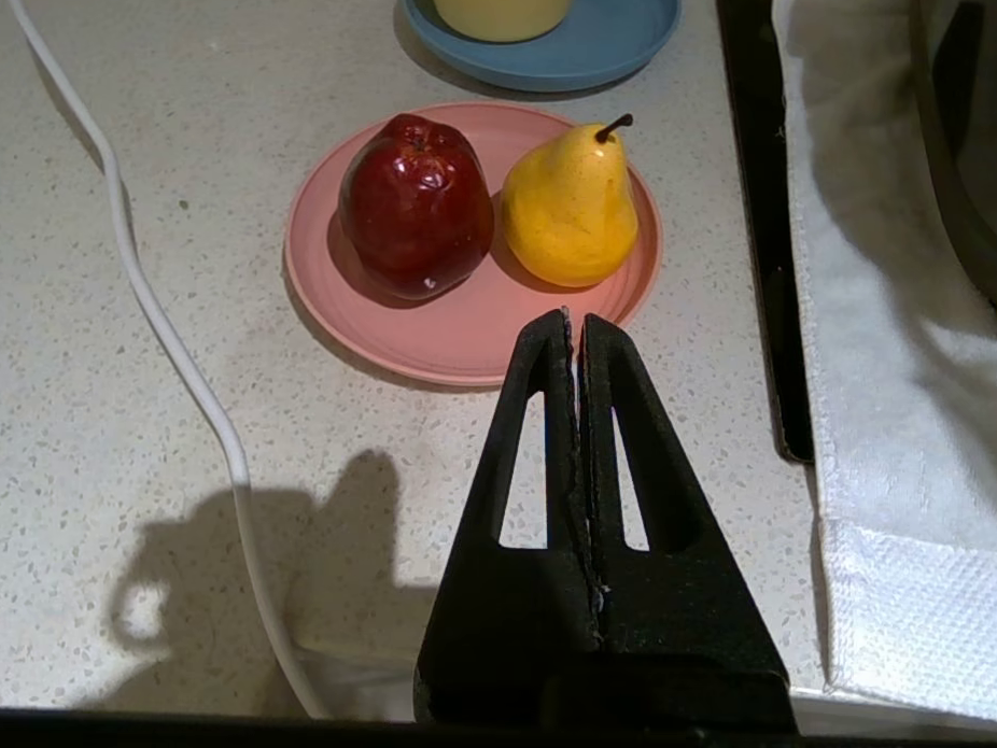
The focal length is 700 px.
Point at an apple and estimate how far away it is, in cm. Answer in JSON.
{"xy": [417, 219], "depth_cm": 31.0}
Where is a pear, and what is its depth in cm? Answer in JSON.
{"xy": [570, 219], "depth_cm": 32.6}
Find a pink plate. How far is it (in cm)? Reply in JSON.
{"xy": [440, 340], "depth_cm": 34.0}
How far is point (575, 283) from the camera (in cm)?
35.2
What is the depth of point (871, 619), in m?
0.278
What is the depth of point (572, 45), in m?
0.457
